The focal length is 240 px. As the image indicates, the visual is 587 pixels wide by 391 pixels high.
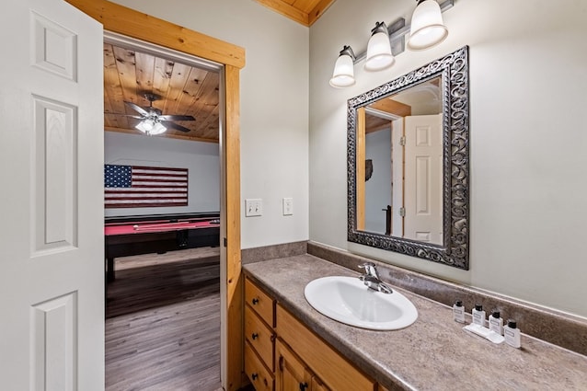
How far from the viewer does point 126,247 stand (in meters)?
2.67

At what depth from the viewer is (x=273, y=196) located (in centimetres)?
174

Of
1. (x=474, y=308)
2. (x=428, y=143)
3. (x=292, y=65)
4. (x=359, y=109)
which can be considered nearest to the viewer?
(x=474, y=308)

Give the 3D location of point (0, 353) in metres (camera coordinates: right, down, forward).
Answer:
(-1.05, 0.57, 0.87)

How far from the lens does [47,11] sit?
3.22ft

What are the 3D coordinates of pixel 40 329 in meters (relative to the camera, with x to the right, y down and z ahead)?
(-1.02, 0.54, 0.97)

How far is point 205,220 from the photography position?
4.13 metres

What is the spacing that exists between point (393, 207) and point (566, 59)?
0.80 metres

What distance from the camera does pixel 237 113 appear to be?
1558 mm

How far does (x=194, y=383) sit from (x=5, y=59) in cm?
197

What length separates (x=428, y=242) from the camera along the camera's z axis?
1.12 metres

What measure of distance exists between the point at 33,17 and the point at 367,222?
5.80ft

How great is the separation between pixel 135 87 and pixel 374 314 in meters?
3.36

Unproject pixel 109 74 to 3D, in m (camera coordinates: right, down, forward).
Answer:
(-1.90, -1.25, 2.49)

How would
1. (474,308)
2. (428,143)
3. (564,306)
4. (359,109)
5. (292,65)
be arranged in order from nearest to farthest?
(564,306) < (474,308) < (428,143) < (359,109) < (292,65)

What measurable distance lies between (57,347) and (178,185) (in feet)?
15.6

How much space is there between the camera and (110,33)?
124 cm

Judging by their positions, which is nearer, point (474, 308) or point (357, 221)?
point (474, 308)

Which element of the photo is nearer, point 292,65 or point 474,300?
point 474,300

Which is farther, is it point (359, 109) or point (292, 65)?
point (292, 65)

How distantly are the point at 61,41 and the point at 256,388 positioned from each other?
2021 mm

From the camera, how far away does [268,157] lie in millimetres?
1716

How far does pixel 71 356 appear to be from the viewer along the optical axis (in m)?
1.08
